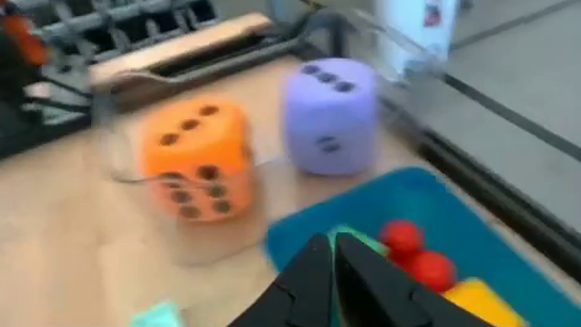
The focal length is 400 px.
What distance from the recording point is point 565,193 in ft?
4.743

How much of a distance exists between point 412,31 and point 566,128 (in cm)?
79.7

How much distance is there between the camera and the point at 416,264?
253 millimetres

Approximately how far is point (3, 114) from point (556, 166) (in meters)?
1.763

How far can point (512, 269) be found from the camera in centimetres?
22.7

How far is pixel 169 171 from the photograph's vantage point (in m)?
0.299

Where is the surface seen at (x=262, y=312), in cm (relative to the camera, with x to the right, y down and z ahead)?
(-0.4, 2.3, 6.1)

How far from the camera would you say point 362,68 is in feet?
1.153

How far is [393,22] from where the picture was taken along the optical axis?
6.253ft

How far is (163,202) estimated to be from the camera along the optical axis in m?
0.328

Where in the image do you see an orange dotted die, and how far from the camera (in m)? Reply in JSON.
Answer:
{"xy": [196, 159], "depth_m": 0.297}

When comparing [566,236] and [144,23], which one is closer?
[566,236]

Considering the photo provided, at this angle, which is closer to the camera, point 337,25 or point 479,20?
point 337,25

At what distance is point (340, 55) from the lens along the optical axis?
0.542m

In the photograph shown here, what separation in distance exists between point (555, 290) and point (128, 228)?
32.8 centimetres

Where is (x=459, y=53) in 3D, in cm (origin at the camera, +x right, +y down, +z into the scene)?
(96.5, -62.7, 228.2)

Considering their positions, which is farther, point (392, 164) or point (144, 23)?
point (144, 23)

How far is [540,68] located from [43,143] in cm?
229.9
